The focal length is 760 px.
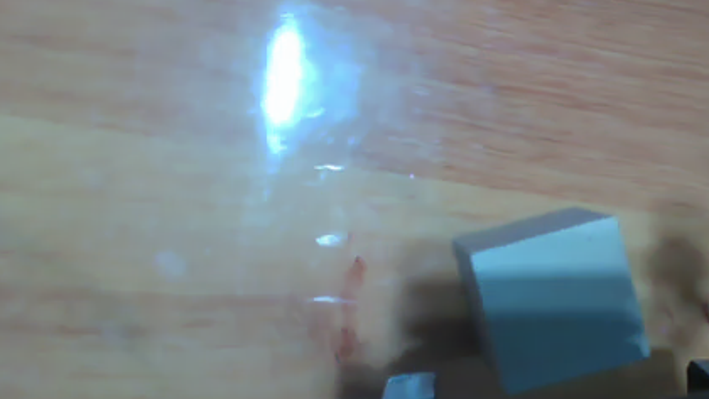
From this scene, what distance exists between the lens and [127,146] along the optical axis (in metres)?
0.353

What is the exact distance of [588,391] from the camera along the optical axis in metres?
0.355

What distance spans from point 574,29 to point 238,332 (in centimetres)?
21.0

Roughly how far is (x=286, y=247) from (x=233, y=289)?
0.030 metres

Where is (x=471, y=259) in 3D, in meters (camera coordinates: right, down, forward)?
(0.046, 0.023, 0.295)

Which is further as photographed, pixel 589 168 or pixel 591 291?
pixel 589 168

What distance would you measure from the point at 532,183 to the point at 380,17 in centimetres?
10.4

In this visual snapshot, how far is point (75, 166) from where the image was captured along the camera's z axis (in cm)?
35.3

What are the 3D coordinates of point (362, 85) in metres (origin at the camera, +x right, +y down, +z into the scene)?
(0.004, -0.052, 0.353)

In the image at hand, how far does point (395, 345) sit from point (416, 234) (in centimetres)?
5.3

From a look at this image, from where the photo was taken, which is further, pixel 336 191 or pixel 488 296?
pixel 336 191

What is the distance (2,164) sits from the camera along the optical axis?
35.3 cm

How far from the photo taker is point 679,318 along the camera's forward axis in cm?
35.5

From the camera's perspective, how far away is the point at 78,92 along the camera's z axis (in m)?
0.352

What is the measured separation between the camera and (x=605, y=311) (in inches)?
11.55

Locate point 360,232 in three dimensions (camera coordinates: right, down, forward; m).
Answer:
(0.003, 0.015, 0.354)

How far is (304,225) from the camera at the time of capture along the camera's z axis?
354 mm

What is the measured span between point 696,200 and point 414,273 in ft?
0.459

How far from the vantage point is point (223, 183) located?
1.159 ft

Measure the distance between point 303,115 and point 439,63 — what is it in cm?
6.8
